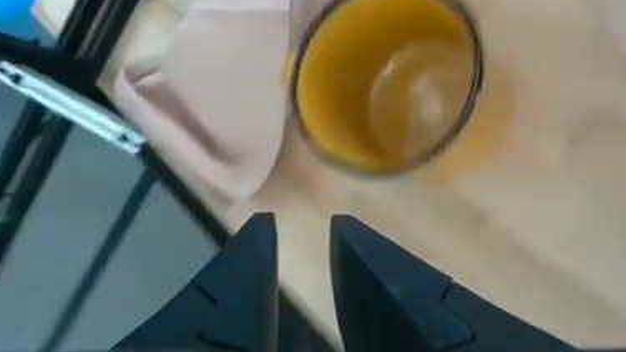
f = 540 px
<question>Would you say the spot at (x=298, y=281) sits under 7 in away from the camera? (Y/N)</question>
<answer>N.</answer>
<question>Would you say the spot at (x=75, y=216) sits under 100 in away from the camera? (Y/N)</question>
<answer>Y.</answer>
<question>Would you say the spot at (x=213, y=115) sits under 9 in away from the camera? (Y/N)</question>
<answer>N.</answer>
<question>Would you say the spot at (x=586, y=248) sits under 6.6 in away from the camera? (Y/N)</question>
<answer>N.</answer>
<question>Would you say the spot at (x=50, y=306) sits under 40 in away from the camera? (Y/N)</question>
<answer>N.</answer>
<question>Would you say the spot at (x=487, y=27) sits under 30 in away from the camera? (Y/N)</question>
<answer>Y.</answer>
